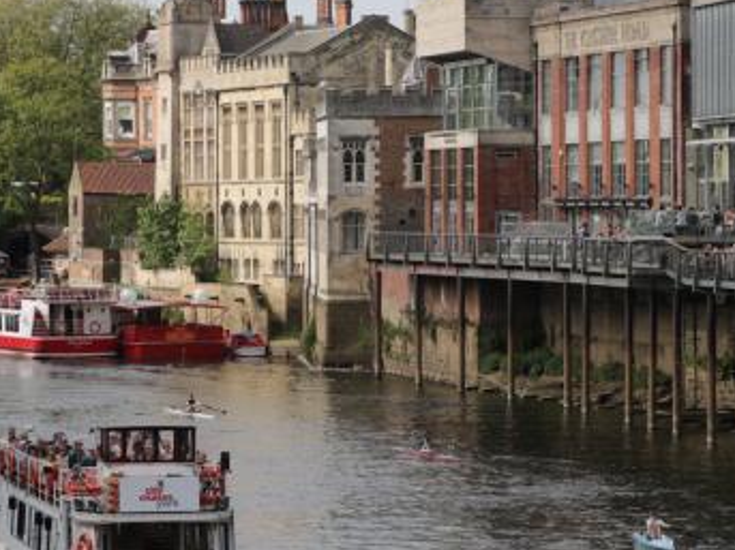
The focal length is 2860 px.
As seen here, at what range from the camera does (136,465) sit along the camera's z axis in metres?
61.6

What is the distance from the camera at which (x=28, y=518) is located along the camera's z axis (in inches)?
2513

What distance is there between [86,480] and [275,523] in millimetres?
15196

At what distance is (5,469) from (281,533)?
925cm

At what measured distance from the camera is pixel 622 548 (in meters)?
70.8

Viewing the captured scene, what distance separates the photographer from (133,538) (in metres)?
59.8

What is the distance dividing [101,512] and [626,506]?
22.6 m

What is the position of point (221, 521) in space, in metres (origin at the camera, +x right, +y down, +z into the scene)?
(-3.03, 5.13, 59.46)

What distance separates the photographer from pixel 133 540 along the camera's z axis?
5982cm

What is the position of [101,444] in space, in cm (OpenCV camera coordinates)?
(-583, 371, 6261)

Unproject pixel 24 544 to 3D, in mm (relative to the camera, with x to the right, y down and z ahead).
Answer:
(-7690, 6061, 63954)

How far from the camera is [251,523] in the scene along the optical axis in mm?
75338

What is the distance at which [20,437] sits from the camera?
69503 millimetres

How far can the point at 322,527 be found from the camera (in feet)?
245

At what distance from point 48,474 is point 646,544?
15.8m

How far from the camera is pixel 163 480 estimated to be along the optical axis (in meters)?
59.3
